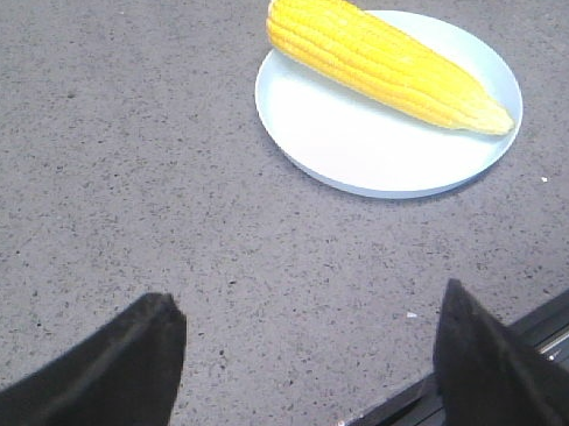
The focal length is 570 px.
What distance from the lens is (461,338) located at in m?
0.10

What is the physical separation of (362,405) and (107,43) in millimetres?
334

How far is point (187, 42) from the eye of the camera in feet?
1.48

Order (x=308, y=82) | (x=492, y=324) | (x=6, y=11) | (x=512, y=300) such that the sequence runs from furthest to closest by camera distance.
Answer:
(x=6, y=11), (x=308, y=82), (x=512, y=300), (x=492, y=324)

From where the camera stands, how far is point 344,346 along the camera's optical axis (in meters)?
0.30

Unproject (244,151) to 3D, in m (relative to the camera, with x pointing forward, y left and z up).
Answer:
(0.380, 0.027, 0.041)

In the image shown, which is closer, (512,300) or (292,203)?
(512,300)

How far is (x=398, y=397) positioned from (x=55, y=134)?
0.28 m

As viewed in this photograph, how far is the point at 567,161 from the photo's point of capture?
364 mm

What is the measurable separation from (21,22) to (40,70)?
6.7cm

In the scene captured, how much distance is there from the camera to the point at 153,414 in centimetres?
10.4

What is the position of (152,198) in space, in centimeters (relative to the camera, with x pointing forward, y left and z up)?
(35.9, 8.2, 0.9)

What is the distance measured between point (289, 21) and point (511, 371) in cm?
33.8

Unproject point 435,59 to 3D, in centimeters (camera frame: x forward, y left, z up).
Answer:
(36.6, -9.8, 9.9)

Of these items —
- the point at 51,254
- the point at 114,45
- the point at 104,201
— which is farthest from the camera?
the point at 114,45

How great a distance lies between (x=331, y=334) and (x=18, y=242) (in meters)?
0.19

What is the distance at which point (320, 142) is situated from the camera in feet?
1.25

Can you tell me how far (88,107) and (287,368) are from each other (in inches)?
9.40

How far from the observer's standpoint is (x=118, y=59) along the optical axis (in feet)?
1.44

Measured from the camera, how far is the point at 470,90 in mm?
362

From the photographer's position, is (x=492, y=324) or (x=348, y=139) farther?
(x=348, y=139)

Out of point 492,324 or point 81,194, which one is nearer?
point 492,324

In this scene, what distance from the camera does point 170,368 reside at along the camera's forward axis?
0.11 meters
